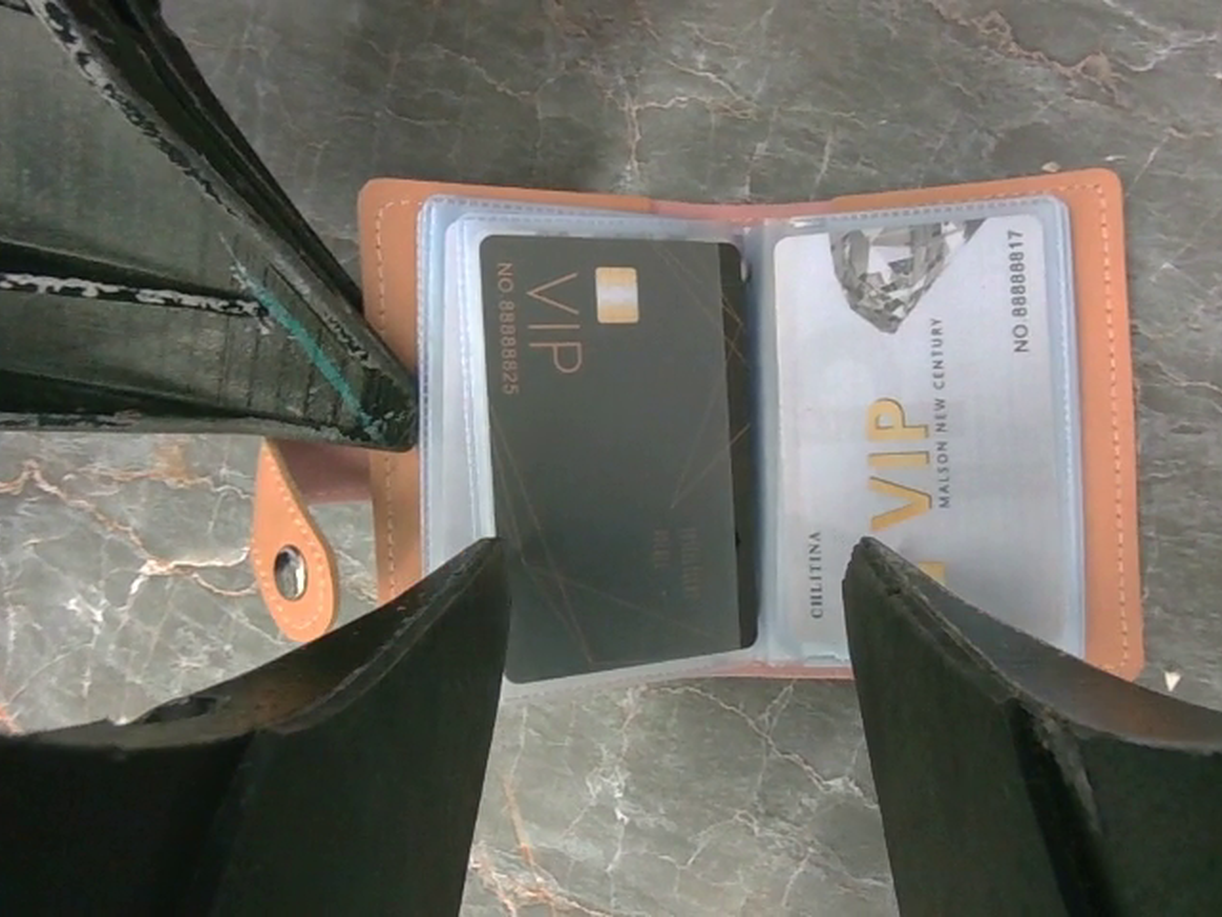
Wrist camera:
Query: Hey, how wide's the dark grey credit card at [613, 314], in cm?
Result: Roughly 5.3 cm.
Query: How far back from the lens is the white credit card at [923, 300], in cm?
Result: Around 16.8 cm.
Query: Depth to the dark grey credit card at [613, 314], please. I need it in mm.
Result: That's 162 mm.
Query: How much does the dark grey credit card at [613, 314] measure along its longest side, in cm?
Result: Looks like 8.4 cm.
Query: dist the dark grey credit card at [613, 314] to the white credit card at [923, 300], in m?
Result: Around 0.063 m.
